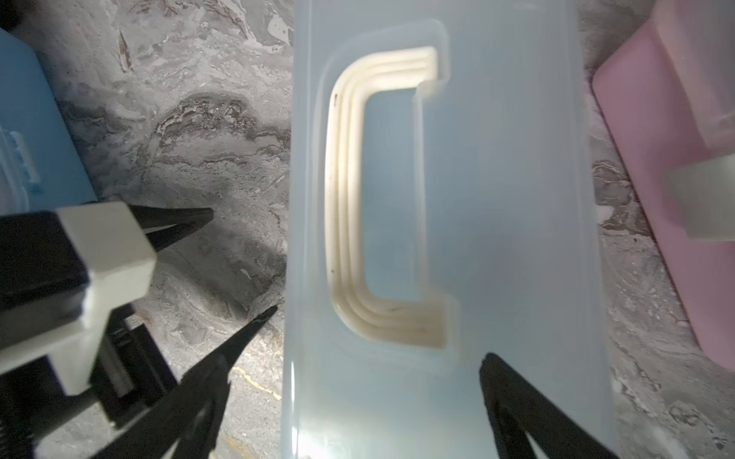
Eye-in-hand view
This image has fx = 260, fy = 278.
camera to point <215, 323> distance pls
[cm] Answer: Roughly 25.1 centimetres
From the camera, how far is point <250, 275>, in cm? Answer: Roughly 25.4 centimetres
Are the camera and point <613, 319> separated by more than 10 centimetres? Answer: Yes
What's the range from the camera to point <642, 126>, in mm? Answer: Roughly 199 millimetres
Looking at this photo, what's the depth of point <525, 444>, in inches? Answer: Roughly 3.2 inches
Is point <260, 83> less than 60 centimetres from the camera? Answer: Yes
